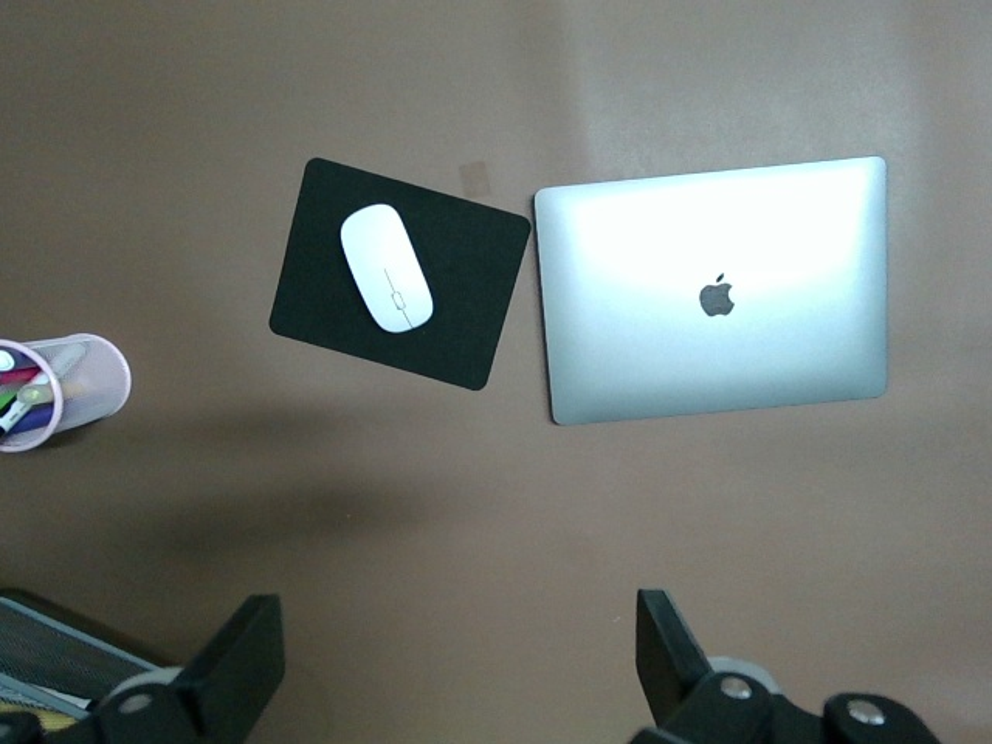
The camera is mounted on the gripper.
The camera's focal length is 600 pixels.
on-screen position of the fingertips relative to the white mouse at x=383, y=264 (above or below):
Below.
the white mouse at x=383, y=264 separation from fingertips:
39.6 centimeters.
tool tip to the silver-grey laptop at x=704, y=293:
43.3 centimeters.
